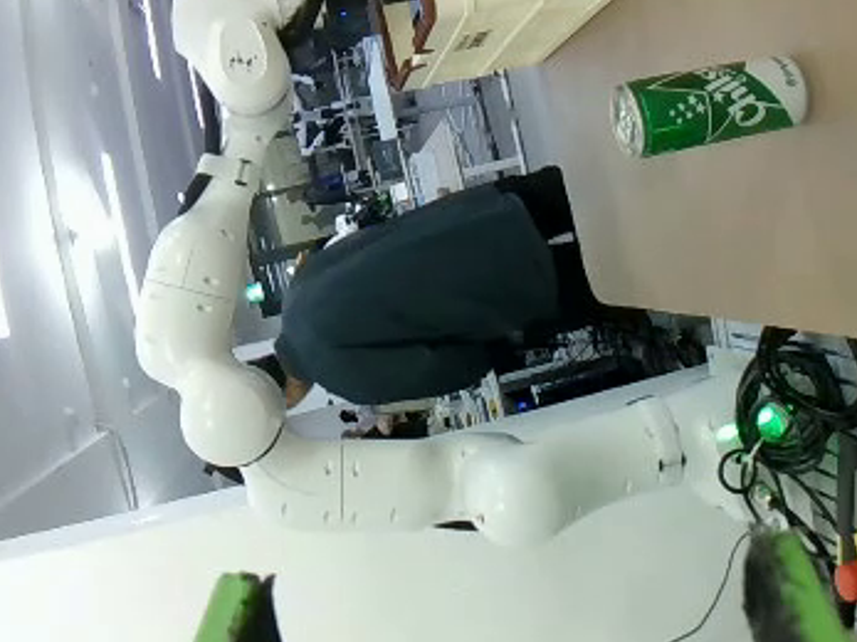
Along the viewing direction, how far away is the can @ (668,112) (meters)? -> 0.576m.
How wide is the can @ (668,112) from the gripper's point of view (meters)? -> Probably around 0.053m.
